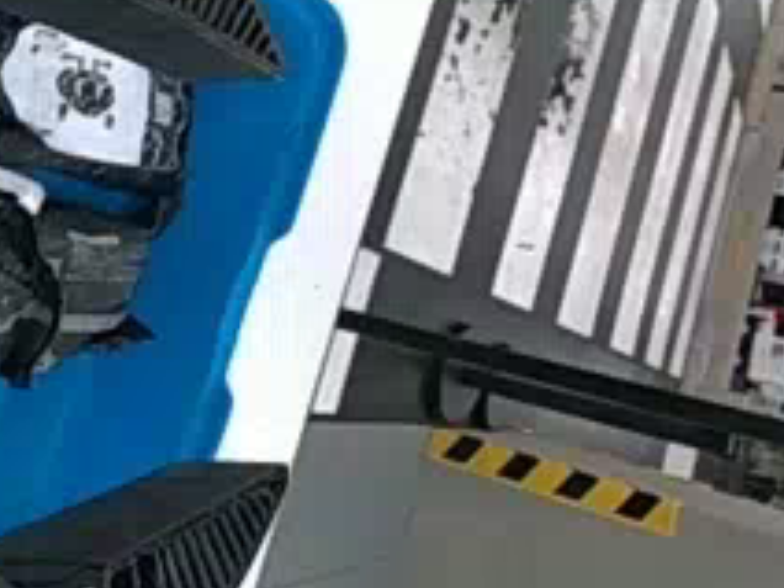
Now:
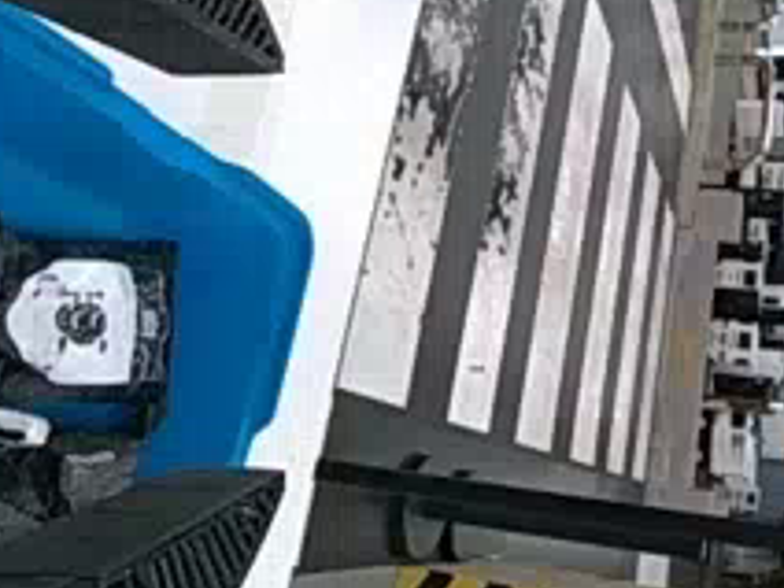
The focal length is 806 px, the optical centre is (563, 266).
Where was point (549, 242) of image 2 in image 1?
[611, 126]
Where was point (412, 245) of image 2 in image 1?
[470, 113]
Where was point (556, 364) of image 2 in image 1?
[605, 252]
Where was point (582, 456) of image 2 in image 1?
[622, 346]
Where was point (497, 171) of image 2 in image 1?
[564, 47]
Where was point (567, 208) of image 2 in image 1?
[633, 94]
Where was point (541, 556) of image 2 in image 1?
[571, 435]
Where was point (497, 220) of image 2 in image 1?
[560, 97]
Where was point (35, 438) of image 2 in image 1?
[29, 204]
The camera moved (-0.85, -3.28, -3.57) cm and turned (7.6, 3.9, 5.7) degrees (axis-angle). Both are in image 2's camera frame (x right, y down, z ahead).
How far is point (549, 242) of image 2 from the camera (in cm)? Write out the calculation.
In image 1: (611, 126)
Lens distortion: small
Without the rotation = (611, 126) rotated by (-7.6, -3.9, -5.7) degrees = (547, 233)
Disparity in y = 233 - 242 = -9 px, too small to triangulate
Depth ≈ 360.3 cm
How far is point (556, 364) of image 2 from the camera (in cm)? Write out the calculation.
In image 1: (605, 252)
Lens distortion: small
Without the rotation = (605, 252) rotated by (-7.6, -3.9, -5.7) degrees = (554, 358)
Disparity in y = 358 - 364 = -6 px, too small to triangulate
Depth ≈ 388.3 cm
